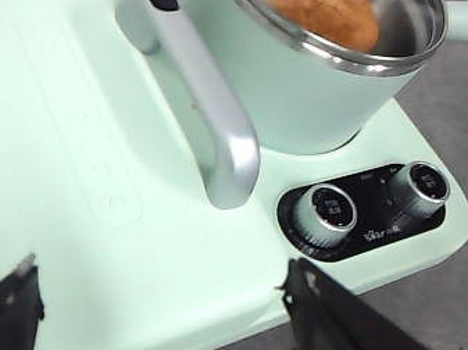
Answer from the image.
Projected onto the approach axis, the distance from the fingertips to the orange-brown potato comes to 0.28 m.
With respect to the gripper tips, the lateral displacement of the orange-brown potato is 0.09 m to the right.
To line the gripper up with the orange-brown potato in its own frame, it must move 0.01 m up.
